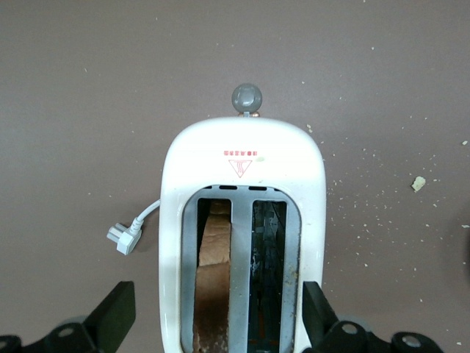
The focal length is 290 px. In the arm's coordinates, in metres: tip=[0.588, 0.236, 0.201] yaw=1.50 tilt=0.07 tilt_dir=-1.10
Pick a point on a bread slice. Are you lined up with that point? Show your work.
Bread slice: at (213, 294)
Spot straight below the gripper: (219, 287)
Offset right in the image ≈ -0.002 m
Offset up in the image ≈ 0.001 m
Image right, in the arm's axes = (cos(yaw), sin(yaw)) = (cos(1.50), sin(1.50)) = (0.071, 0.997)
Image up, in the arm's axes = (-sin(yaw), cos(yaw)) = (-0.997, 0.071)
Move = offset right * image right + offset up * image up = -0.002 * (0.071, 0.997) + 0.001 * (-0.997, 0.071) = (-0.001, -0.002) m
New position = tip + move = (0.588, 0.236) + (-0.001, -0.002) = (0.587, 0.234) m
Distance to move = sqrt((-0.001)^2 + (-0.002)^2) = 0.002 m
Lined up (within 0.02 m)? 0.002 < 0.02, so yes
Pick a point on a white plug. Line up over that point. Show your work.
White plug: at (125, 235)
Spot straight below the gripper: (219, 287)
Offset right in the image ≈ -0.138 m
Offset up in the image ≈ -0.027 m (measured parallel to the ground, though from here the point appears above the landing spot)
Image right, in the arm's axes = (cos(yaw), sin(yaw)) = (cos(1.50), sin(1.50)) = (0.071, 0.997)
Image up, in the arm's axes = (-sin(yaw), cos(yaw)) = (-0.997, 0.071)
Move = offset right * image right + offset up * image up = -0.138 * (0.071, 0.997) + (-0.027) * (-0.997, 0.071) = (0.017, -0.140) m
New position = tip + move = (0.588, 0.236) + (0.017, -0.140) = (0.605, 0.096) m
Distance to move = sqrt(0.017^2 + (-0.140)^2) = 0.141 m
Lined up already (within 0.02 m)? 0.141 >= 0.02, so no
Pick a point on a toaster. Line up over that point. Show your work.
Toaster: at (242, 169)
Spot straight below the gripper: (219, 287)
Offset right in the image ≈ 0.013 m
Offset up in the image ≈ 0.064 m
Image right, in the arm's axes = (cos(yaw), sin(yaw)) = (cos(1.50), sin(1.50)) = (0.071, 0.997)
Image up, in the arm's axes = (-sin(yaw), cos(yaw)) = (-0.997, 0.071)
Move = offset right * image right + offset up * image up = 0.013 * (0.071, 0.997) + 0.064 * (-0.997, 0.071) = (-0.063, 0.018) m
New position = tip + move = (0.588, 0.236) + (-0.063, 0.018) = (0.525, 0.254) m
Distance to move = sqrt((-0.063)^2 + 0.018^2) = 0.066 m
Lined up already (within 0.02 m)? 0.066 >= 0.02, so no
